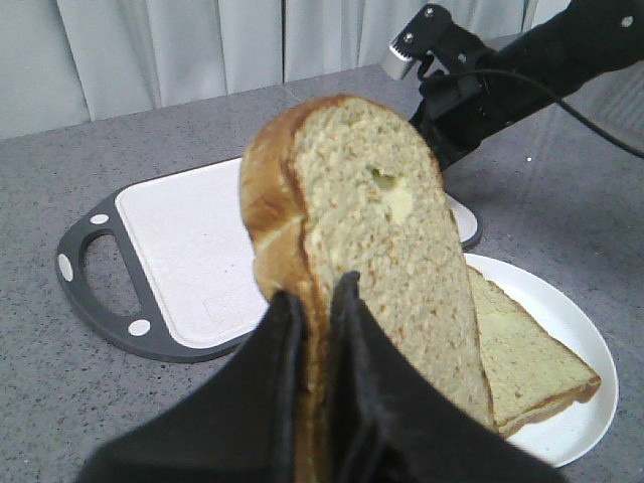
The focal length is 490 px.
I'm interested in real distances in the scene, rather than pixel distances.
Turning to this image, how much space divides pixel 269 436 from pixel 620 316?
0.411 meters

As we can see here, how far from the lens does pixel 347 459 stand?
7.8 cm

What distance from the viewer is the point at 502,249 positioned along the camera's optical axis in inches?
17.89

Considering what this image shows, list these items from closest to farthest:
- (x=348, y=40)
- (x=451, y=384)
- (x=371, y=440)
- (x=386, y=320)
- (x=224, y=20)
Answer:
(x=371, y=440) → (x=386, y=320) → (x=451, y=384) → (x=224, y=20) → (x=348, y=40)

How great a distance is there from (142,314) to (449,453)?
0.352 meters

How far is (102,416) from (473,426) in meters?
0.311

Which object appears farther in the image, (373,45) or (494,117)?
(373,45)

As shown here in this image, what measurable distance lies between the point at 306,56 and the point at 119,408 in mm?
584

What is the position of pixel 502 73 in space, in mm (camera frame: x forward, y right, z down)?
(359, 130, -105)

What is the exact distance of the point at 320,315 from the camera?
0.114 metres

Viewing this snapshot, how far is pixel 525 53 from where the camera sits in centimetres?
34.9

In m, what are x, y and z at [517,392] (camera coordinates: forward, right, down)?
(0.308, 0.121, 0.108)

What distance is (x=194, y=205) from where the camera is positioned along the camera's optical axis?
0.488 m

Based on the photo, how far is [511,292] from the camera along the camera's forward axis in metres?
0.394

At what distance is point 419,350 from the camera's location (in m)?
0.154

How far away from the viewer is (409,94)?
28.95 inches

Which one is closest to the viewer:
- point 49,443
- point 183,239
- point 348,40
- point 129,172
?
point 49,443

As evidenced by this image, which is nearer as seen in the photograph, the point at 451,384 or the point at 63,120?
the point at 451,384

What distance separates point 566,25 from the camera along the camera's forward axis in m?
0.323

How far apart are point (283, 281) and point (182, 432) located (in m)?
0.058

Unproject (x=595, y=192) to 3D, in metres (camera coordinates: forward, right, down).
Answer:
(0.533, 0.292, -0.028)

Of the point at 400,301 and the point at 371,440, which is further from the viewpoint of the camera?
the point at 400,301

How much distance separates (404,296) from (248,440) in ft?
0.319
